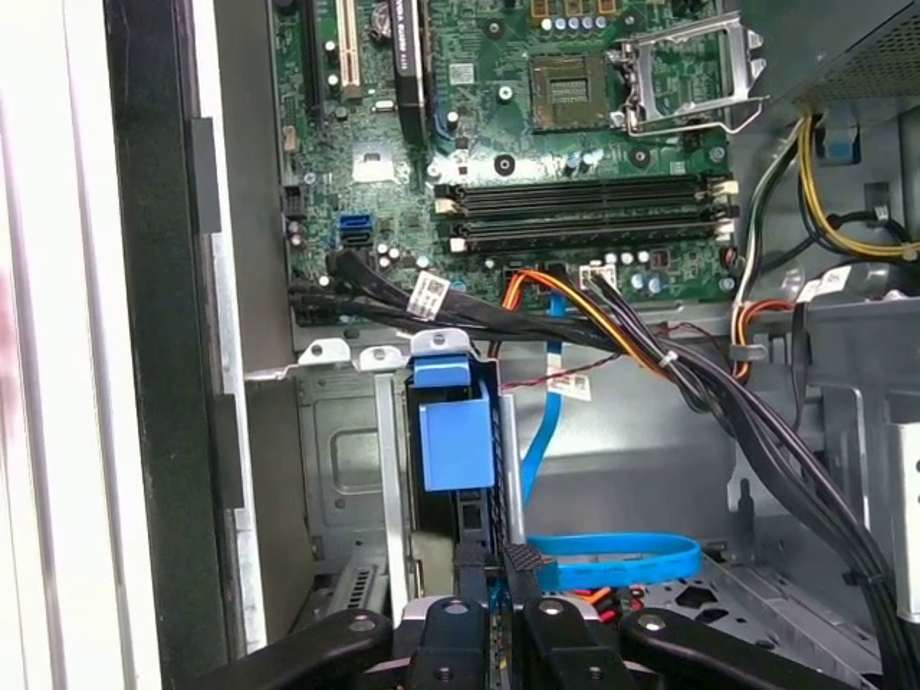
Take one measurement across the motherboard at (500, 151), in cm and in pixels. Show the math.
Physical span ≈ 24.3 cm
Edges: (281, 151), (728, 151)
Span in the image = 728 - 281 = 447 px
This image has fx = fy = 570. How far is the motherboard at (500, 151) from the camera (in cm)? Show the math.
Depth = focal length · physical span / span in the image = 570 · 24.3 / 447 = 31.0 cm
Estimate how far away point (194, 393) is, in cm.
15.1
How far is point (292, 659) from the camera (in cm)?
9.8
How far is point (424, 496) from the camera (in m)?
0.173
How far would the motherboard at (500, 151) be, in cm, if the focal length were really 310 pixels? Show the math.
Depth = focal length · physical span / span in the image = 310 · 24.3 / 447 = 16.9 cm
